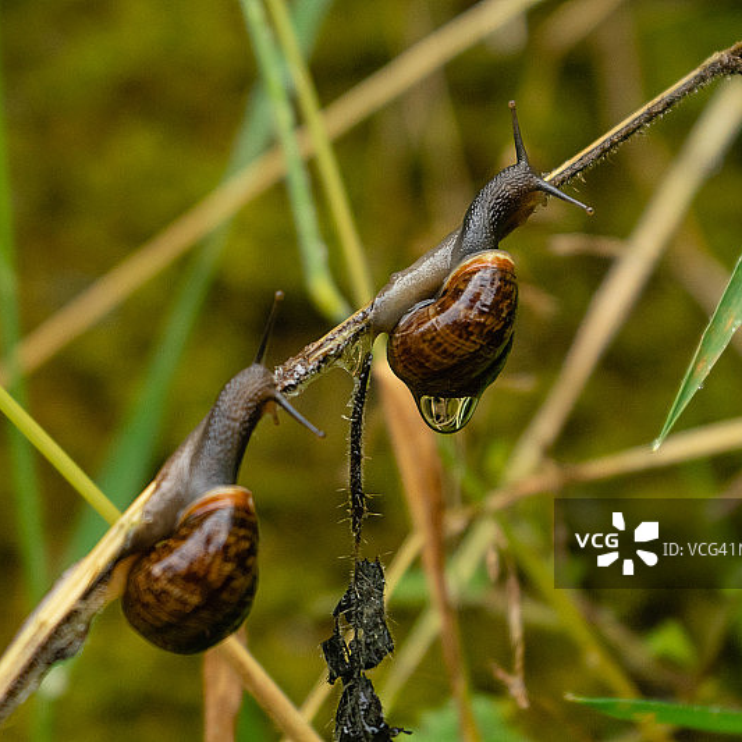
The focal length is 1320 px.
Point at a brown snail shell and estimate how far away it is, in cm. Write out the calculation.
Pixel: (198, 575)
Edge pixels: (155, 643), (248, 490)
Size in pixels = √((248 - 155)² + (643 - 490)²) = 179 px
Real size ≈ 1.9 cm
Depth = focal length × real size / size in pixels = 1320 × 1.9 / 179 = 14.0 cm
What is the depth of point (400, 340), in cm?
14.7
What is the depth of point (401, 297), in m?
0.15
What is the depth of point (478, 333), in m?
0.14
